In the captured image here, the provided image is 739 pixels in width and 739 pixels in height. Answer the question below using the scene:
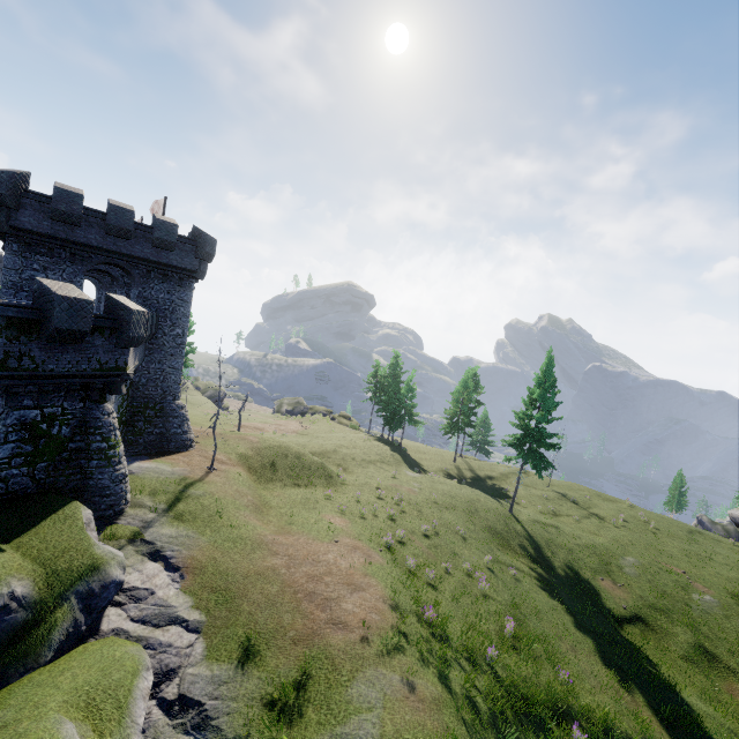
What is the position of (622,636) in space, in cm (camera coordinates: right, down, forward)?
(1546, 1630, 2253)

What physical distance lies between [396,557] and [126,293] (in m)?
29.5

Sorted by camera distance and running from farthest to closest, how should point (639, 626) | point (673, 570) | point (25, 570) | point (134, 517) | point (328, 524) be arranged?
1. point (673, 570)
2. point (639, 626)
3. point (328, 524)
4. point (134, 517)
5. point (25, 570)

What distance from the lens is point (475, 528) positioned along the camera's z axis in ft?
95.8

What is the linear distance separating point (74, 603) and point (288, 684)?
24.0 feet

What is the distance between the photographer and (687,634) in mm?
23688

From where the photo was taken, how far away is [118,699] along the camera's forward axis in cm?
922

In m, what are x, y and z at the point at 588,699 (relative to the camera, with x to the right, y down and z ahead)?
(9.76, 14.71, 16.48)

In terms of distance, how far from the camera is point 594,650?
65.9 feet

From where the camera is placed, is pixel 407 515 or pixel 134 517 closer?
pixel 134 517

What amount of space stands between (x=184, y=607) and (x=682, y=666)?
1093 inches

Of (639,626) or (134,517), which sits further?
(639,626)

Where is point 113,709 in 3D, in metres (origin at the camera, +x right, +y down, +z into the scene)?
(-6.21, 8.26, 8.98)

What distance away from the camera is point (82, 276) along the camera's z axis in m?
22.7

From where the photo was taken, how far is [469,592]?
19781mm

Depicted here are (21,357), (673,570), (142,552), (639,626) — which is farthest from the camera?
(673,570)

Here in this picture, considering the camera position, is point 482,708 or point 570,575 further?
point 570,575

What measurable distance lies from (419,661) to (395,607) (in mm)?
2614

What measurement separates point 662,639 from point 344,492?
22.5 metres

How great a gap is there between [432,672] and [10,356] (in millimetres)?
18417

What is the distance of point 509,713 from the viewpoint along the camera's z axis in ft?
42.5

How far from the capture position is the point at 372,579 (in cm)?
1669

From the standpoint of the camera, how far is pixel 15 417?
14164 mm
